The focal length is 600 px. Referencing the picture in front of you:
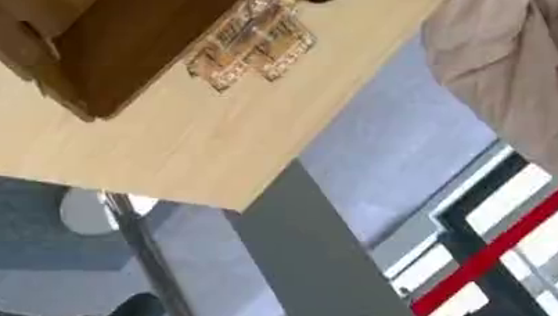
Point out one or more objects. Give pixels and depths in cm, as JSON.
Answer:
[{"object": "cards", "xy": [251, 36], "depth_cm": 48.4}]

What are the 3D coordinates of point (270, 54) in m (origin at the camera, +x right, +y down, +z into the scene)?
(-0.009, -0.087, 0.517)

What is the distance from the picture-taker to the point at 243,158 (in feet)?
2.031

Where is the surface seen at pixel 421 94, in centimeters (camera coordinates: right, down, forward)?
(55.3, -24.4, 244.1)

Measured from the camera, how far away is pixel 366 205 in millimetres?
2959

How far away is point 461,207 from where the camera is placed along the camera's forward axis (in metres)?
3.484

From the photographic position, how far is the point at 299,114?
0.619m

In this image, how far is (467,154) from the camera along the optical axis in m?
3.218

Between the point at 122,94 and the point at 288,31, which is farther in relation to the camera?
the point at 288,31

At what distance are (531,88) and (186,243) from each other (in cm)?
163.0

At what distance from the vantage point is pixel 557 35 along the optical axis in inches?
33.53

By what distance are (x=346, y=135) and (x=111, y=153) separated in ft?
6.125

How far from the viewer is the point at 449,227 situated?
345.0 cm

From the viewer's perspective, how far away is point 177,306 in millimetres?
1508

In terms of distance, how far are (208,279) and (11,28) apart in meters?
2.424

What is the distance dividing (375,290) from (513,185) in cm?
266.2

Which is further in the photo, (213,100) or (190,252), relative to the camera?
(190,252)

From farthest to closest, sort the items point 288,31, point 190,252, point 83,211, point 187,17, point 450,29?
point 190,252 > point 83,211 > point 450,29 > point 288,31 > point 187,17
